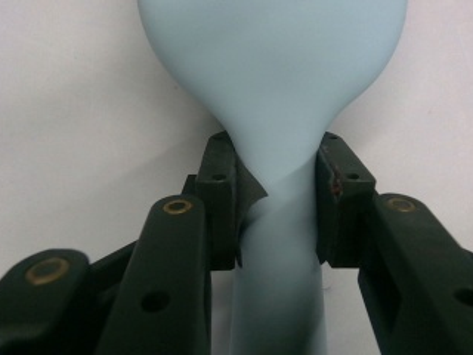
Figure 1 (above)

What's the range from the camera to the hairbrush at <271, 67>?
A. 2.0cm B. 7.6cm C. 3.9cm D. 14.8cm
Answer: B
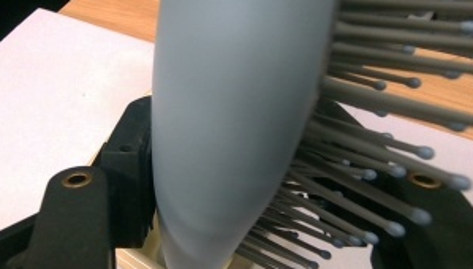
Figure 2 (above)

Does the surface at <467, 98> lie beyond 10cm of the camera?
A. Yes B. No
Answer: A
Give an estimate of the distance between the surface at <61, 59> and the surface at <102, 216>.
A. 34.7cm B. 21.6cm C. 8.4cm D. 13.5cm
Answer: A
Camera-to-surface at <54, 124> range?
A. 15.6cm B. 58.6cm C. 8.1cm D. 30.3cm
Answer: D
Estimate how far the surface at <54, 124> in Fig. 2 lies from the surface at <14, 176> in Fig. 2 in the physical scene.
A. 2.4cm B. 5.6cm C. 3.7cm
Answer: B
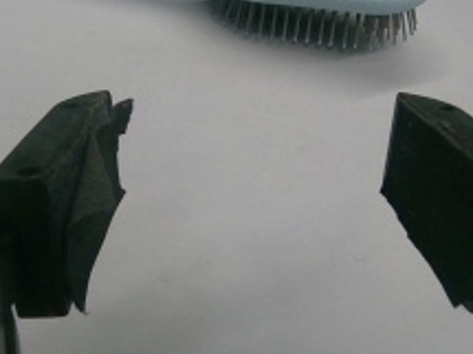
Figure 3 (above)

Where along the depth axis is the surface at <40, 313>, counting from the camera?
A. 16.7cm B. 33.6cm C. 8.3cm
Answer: C
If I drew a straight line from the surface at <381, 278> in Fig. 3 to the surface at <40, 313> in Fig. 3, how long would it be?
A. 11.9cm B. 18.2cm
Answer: A
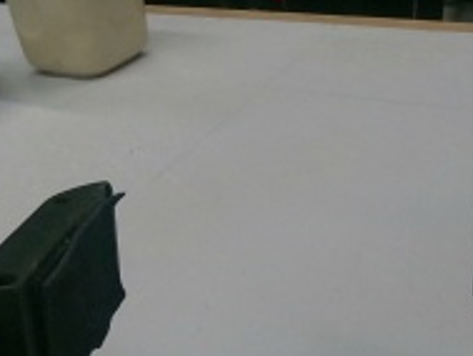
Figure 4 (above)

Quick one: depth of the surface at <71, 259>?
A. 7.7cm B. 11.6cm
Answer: A
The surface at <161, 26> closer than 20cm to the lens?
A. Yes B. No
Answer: B
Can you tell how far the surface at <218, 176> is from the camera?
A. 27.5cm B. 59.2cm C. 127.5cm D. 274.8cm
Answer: A
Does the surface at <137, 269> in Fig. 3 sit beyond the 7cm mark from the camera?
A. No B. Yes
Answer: B
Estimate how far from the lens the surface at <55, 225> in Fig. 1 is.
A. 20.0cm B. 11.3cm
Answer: B
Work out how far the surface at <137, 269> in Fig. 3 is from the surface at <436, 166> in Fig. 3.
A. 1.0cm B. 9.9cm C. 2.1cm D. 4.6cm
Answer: B
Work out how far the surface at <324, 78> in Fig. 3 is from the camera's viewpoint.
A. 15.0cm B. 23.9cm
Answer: B
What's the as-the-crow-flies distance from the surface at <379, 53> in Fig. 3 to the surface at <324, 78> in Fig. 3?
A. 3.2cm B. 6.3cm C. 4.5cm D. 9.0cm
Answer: C
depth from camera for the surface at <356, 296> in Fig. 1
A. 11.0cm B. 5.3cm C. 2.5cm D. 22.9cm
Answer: A
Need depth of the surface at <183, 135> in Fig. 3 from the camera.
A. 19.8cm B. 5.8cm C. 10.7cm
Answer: A
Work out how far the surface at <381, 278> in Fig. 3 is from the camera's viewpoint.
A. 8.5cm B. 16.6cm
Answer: B
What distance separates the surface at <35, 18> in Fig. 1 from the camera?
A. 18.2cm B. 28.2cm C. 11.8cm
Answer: C
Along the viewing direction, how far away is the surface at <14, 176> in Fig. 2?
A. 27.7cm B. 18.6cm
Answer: A
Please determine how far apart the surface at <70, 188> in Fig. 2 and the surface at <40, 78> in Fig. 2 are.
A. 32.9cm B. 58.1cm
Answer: A
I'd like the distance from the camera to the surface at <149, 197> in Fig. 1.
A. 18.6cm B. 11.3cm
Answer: B
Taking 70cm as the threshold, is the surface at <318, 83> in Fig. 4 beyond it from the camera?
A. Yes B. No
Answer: B
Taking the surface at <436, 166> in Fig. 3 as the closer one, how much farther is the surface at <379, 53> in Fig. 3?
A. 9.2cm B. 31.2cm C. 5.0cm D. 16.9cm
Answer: D
